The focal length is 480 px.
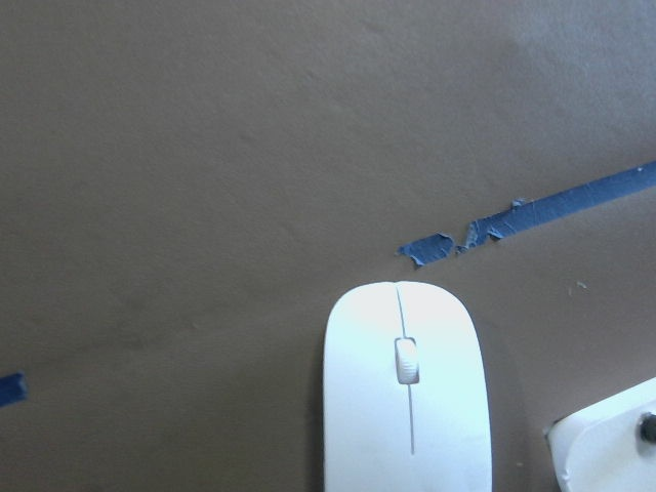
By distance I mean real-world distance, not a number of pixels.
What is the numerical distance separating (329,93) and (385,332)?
0.09 meters

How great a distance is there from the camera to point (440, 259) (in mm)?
185

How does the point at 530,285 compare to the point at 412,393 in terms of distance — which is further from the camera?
the point at 530,285

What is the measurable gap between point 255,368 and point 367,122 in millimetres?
103

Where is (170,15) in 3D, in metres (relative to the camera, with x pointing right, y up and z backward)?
(-0.059, 0.088, -0.179)

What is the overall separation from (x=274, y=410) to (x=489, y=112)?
0.469ft

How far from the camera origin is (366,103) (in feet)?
0.61

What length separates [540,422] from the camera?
18.5 cm

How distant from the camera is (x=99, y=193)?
0.566ft

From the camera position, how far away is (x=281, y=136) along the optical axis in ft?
0.59

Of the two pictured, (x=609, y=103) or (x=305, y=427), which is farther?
(x=609, y=103)

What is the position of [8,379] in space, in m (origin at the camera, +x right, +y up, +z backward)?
(-0.111, -0.046, -0.165)

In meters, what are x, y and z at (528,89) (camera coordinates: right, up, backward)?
(0.081, 0.065, -0.194)

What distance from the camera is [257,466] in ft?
0.57

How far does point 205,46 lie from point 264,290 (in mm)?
95

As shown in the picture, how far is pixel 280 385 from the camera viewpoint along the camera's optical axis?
17.5 centimetres

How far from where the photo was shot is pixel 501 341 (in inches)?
7.32

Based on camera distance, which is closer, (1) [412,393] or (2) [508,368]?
(1) [412,393]

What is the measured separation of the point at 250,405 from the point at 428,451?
6.4 centimetres

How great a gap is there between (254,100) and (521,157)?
10.8 cm

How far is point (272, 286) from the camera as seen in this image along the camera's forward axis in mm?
177
